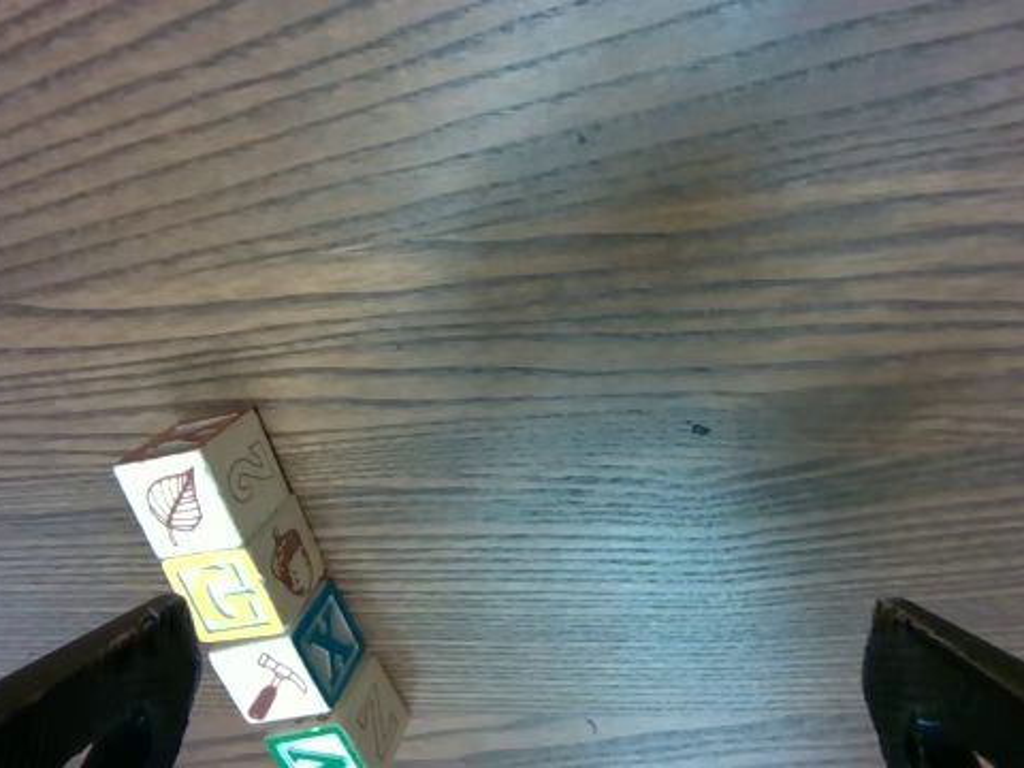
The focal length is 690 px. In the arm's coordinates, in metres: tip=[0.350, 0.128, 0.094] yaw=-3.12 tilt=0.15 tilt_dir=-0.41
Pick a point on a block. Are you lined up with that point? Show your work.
Block: pixel (203, 487)
Going straight down, the gripper lands at: (580, 377)
Offset right in the image ~ -0.098 m
Offset up in the image ~ -0.026 m
Image right, in the arm's axes = (cos(yaw), sin(yaw)) = (cos(-3.12), sin(-3.12)) = (-1.000, -0.022)
Image up, in the arm's axes = (-sin(yaw), cos(yaw)) = (0.022, -1.000)
Move = offset right * image right + offset up * image up = -0.098 * (-1.000, -0.022) + (-0.026) * (0.022, -1.000) = (0.097, 0.028) m
Target = tip + move = (0.350, 0.128) + (0.097, 0.028) = (0.447, 0.156) m
Distance to move = sqrt(0.097**2 + 0.028**2) = 0.101 m
Lined up (within 0.02 m)? 0.101 >= 0.02, so no
